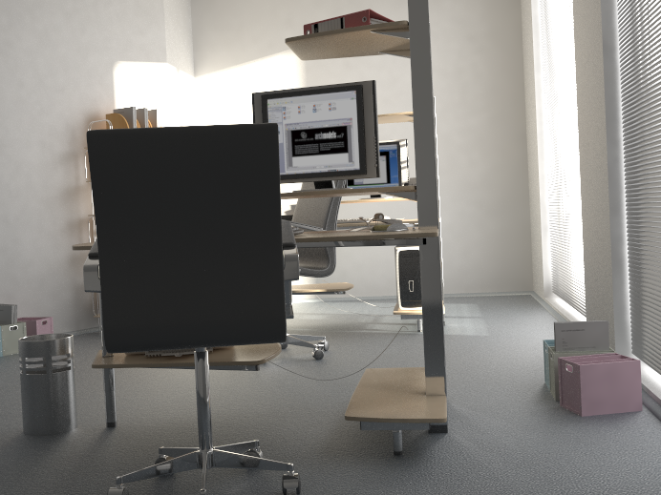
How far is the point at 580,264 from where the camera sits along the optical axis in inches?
210

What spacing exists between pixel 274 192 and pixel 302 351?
2871 millimetres

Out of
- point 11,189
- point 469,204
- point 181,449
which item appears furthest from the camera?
point 469,204

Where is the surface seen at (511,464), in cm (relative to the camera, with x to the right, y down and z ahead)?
(56, 67, 264)

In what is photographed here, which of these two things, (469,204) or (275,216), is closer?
(275,216)

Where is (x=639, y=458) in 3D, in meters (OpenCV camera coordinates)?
(0.95, 0.65, 2.64)

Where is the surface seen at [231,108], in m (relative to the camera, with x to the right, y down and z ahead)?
(-0.92, -1.30, 7.83)

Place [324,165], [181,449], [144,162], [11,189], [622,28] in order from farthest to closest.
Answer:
[11,189], [622,28], [324,165], [181,449], [144,162]

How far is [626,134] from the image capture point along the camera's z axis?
12.6 ft

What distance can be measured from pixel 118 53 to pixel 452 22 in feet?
9.64

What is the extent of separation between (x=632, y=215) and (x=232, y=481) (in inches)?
86.7

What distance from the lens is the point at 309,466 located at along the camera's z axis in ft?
8.89

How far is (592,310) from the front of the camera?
4.55 metres

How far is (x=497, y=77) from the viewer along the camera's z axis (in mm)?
7509

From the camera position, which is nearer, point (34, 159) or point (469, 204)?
point (34, 159)

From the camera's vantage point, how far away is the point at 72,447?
3072 millimetres

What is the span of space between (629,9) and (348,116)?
54.6 inches

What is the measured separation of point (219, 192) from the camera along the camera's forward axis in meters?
2.21

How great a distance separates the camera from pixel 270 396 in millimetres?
3794

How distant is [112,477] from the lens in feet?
8.84

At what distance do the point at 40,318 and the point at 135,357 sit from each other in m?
2.71

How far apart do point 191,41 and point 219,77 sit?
423mm

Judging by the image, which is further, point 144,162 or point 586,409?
point 586,409
